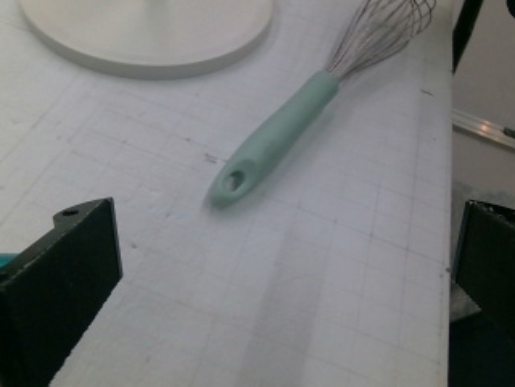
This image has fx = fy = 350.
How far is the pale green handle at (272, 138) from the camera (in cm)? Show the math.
Physical size ≈ 2.2 cm
Edges: (260, 126), (285, 151)
Apparent size = sqrt((285 - 260)^2 + (151 - 126)^2) = 35 px
Distance = focal length * physical size / apparent size = 350 * 2.2 / 35 = 22.0 cm
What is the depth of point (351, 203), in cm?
22.6
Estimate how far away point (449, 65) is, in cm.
32.2
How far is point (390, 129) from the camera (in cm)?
26.6
